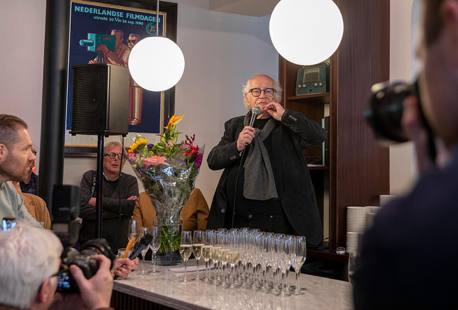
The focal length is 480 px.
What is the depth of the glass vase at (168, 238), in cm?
241.6
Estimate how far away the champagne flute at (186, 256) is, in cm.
212.1
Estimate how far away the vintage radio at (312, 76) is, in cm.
359.2
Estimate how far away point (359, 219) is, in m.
3.244
